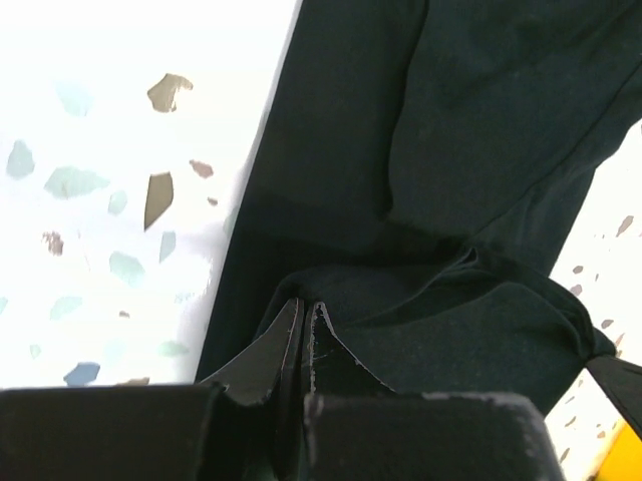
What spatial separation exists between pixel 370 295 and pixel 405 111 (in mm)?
101

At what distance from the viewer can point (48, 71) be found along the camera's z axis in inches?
5.63

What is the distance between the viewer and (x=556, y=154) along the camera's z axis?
10.02 inches

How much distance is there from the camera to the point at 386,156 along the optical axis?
0.209 meters

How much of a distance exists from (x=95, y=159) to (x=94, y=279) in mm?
52

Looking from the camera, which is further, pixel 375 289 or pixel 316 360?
pixel 375 289

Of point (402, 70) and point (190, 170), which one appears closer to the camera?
point (190, 170)

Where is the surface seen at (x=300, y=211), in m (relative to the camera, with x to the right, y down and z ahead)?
(-0.014, -0.016, 0.197)

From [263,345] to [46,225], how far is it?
4.70 inches

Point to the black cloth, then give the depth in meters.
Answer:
(482, 121), 0.225 meters

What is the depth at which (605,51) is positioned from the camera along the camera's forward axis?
24.0 cm

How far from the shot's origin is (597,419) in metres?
0.422

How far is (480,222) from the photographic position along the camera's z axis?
0.248m

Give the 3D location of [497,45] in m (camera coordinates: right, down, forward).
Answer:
(0.092, -0.108, 0.210)

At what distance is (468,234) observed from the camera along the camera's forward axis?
248 millimetres

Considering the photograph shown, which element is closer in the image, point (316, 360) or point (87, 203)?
point (316, 360)

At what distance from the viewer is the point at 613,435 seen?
17.75 inches

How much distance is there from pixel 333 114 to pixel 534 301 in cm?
17.8
